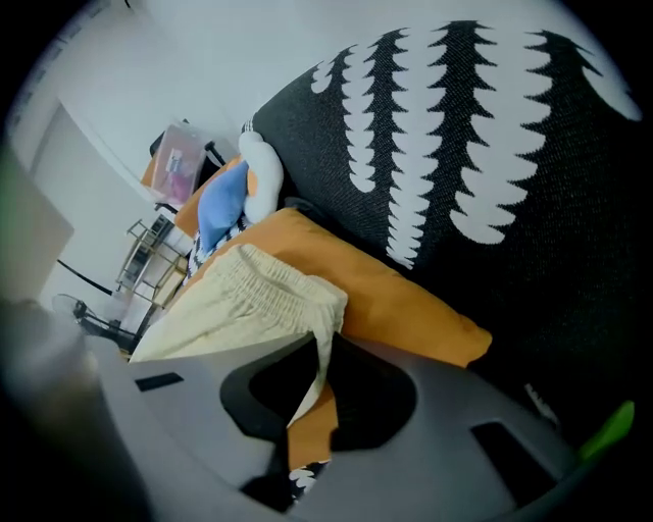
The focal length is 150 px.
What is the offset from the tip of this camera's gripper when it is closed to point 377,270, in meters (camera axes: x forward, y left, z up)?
(0.035, -0.056, 0.041)

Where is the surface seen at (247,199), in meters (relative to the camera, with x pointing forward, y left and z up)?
(0.447, 0.250, 0.190)

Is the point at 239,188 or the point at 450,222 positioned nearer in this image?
the point at 450,222

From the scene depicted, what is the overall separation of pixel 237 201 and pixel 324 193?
333 millimetres

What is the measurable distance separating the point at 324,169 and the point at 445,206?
18.2 cm

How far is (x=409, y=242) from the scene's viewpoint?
0.159 metres

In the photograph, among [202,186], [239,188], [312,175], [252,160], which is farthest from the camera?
[202,186]

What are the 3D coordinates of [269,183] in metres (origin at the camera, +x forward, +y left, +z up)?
(0.369, 0.145, 0.198)

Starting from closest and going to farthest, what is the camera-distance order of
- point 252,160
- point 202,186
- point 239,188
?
point 252,160 < point 239,188 < point 202,186

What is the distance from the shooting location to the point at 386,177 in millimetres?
136

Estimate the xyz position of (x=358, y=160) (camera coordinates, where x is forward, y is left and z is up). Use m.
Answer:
(0.153, -0.038, 0.110)

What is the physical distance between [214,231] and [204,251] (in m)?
0.100

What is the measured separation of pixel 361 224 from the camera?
225 mm

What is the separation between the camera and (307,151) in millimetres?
231

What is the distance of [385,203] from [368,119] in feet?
0.284

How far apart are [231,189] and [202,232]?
0.624 ft

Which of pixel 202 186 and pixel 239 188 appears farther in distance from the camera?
pixel 202 186

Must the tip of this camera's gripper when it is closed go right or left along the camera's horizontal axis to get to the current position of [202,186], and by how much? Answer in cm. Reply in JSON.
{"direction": "left", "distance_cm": 64.4}

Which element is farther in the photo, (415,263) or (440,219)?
(415,263)

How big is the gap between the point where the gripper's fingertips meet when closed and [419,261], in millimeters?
137

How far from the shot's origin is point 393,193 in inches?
5.51

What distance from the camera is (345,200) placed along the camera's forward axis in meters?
0.223

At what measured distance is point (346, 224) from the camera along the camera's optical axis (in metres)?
0.268

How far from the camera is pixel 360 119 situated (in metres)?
0.118

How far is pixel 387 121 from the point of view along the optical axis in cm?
9.9

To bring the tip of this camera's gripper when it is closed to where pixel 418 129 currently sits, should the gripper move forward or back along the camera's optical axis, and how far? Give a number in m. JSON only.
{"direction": "back", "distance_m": 0.023}

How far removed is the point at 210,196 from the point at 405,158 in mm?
552
